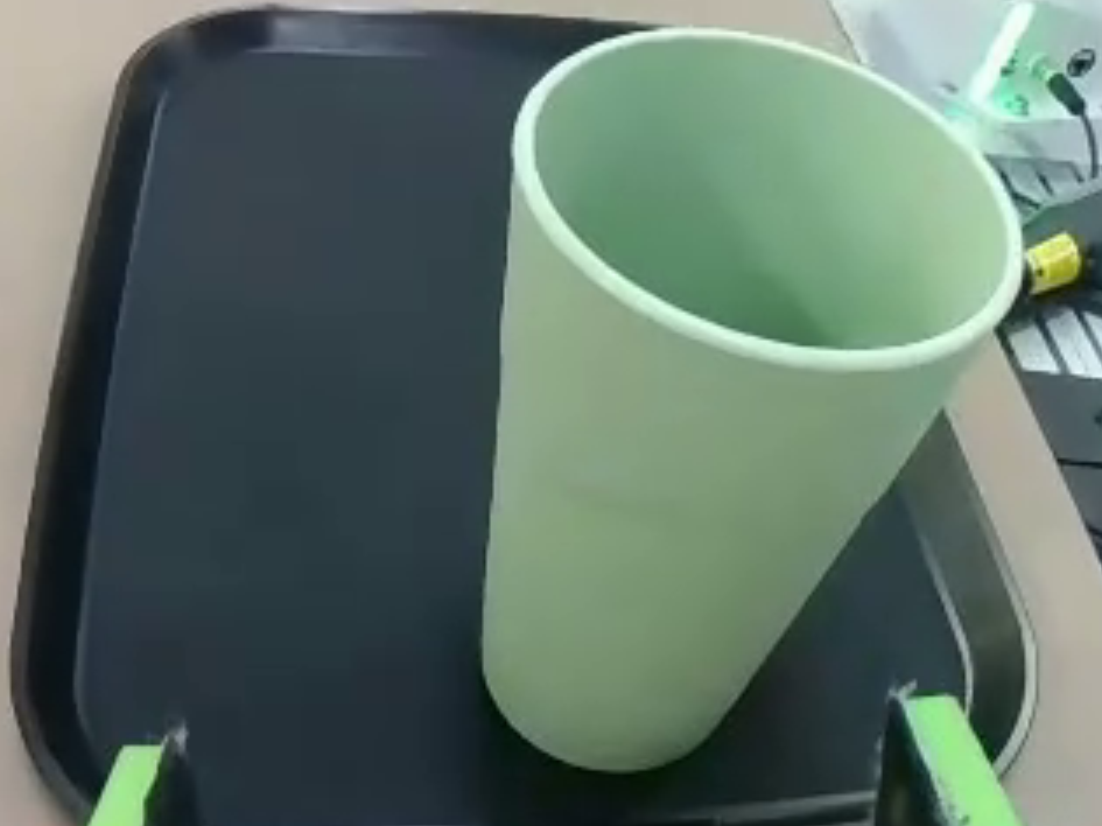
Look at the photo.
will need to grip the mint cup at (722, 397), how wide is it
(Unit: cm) Approximately 7.6 cm
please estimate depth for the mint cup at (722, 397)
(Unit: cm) Approximately 19.0 cm
